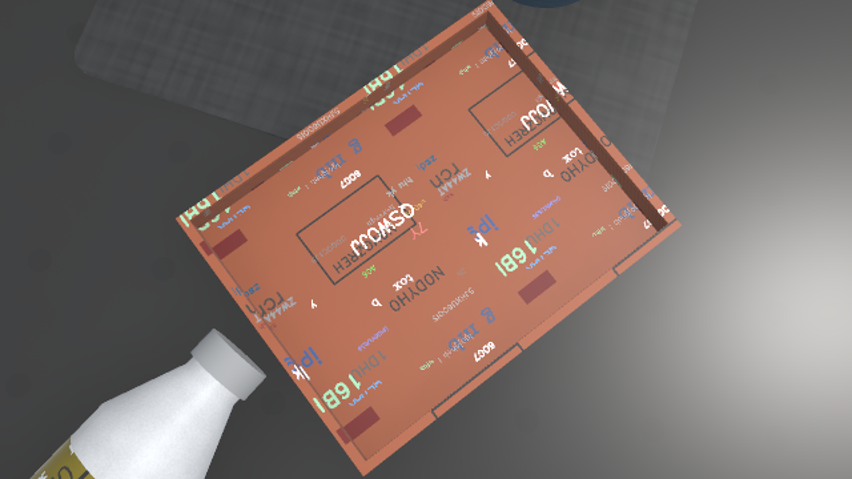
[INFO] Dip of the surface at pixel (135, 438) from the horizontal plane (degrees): 22°
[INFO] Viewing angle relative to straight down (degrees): 12°
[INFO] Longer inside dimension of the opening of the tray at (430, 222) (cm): 16.7 cm
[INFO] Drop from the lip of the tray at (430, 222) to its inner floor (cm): 1.6 cm
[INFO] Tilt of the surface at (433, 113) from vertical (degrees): 90°
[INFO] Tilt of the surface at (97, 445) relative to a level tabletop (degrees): 25°
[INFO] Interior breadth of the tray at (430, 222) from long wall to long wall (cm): 12.8 cm
